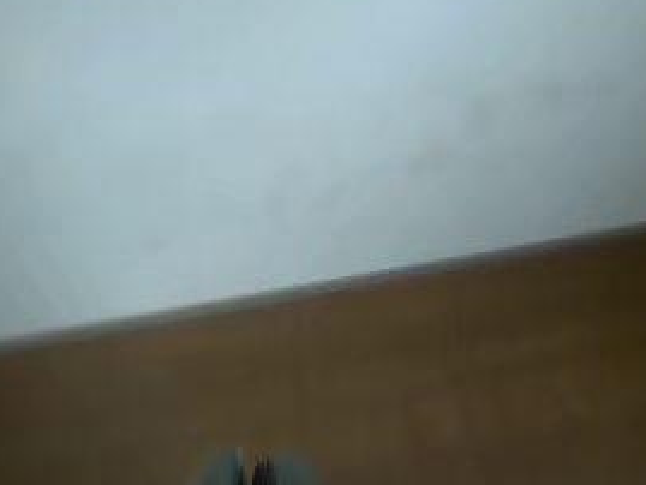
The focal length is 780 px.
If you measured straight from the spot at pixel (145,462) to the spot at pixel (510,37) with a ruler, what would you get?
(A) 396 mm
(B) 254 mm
(A) 396 mm

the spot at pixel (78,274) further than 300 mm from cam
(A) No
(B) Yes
(B) Yes

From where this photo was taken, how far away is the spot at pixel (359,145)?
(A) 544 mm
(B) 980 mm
(A) 544 mm

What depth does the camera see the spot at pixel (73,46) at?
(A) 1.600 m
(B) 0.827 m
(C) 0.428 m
(C) 0.428 m

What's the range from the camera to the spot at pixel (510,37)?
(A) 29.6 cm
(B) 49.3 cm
(B) 49.3 cm

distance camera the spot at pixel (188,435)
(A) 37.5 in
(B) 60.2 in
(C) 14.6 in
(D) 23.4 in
(D) 23.4 in

